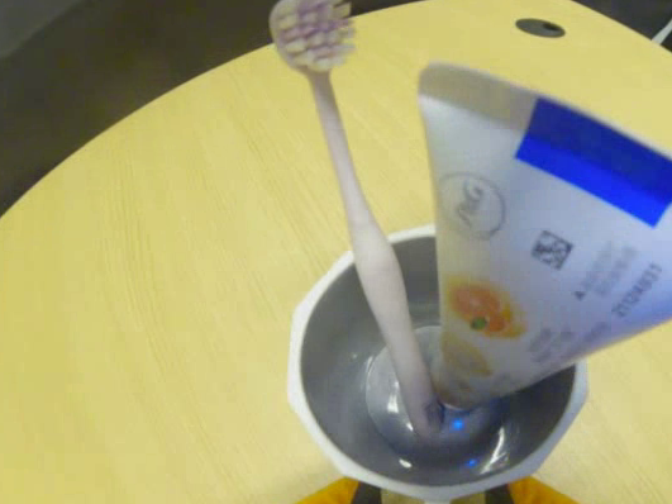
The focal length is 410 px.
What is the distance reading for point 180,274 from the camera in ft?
0.935

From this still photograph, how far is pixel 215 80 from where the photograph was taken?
428mm

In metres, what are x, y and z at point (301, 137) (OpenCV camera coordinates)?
(-0.032, -0.109, 0.327)

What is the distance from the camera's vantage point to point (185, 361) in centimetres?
24.8

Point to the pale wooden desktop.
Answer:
(125,327)

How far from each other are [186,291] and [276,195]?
0.102 metres

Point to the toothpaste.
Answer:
(562, 238)

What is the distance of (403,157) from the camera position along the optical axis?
0.288m

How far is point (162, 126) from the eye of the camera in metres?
0.402

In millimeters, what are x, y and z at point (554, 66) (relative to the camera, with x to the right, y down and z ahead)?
(200, -222, 320)

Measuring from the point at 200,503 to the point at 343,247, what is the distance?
0.208 meters

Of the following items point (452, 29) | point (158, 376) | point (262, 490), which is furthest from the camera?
point (452, 29)

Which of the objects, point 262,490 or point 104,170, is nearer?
point 262,490

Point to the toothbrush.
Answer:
(358, 227)

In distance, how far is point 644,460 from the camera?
0.142 meters

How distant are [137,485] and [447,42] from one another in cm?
52.4

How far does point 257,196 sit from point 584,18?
1.604 feet

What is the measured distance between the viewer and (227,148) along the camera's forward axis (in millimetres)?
346

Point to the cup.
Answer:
(439, 421)

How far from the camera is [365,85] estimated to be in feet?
1.145

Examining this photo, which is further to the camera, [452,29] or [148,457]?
[452,29]
